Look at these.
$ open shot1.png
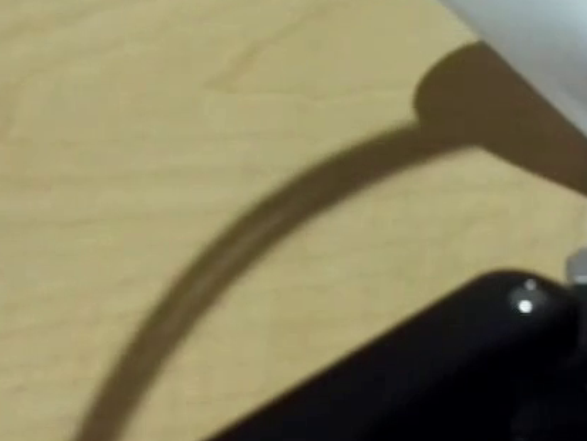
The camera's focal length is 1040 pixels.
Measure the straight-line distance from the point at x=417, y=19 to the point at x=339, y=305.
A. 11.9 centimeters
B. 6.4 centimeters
B. 6.4 centimeters
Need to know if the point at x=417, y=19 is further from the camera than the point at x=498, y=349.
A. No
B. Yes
B. Yes
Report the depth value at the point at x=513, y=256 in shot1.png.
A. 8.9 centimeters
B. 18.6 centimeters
B. 18.6 centimeters
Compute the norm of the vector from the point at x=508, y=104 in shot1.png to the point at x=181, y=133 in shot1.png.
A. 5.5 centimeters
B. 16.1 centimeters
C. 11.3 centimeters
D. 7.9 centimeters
D. 7.9 centimeters
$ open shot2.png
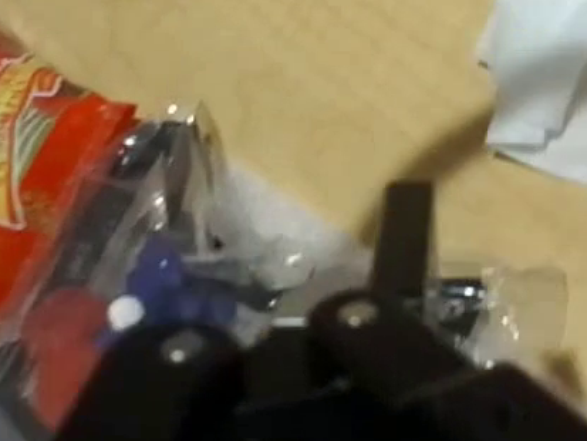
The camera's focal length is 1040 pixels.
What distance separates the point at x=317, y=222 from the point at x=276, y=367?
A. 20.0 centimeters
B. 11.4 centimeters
A. 20.0 centimeters
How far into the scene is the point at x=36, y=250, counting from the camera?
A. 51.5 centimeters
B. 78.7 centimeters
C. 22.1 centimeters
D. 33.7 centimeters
D. 33.7 centimeters
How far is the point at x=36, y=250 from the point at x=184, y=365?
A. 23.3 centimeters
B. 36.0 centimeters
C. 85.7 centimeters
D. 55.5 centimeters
A. 23.3 centimeters
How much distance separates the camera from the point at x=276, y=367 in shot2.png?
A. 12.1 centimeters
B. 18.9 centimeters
A. 12.1 centimeters
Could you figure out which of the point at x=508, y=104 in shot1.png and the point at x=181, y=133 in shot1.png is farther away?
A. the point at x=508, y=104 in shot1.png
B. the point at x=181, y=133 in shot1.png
B. the point at x=181, y=133 in shot1.png
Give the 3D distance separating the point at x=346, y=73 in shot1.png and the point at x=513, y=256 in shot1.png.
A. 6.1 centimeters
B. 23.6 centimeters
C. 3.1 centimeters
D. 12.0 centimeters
A. 6.1 centimeters
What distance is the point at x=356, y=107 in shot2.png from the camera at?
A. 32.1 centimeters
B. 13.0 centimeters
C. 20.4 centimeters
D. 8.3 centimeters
A. 32.1 centimeters
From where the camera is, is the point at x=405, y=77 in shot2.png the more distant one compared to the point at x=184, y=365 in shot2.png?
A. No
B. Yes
B. Yes
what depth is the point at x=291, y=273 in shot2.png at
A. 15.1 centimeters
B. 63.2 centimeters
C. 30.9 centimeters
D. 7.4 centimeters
C. 30.9 centimeters
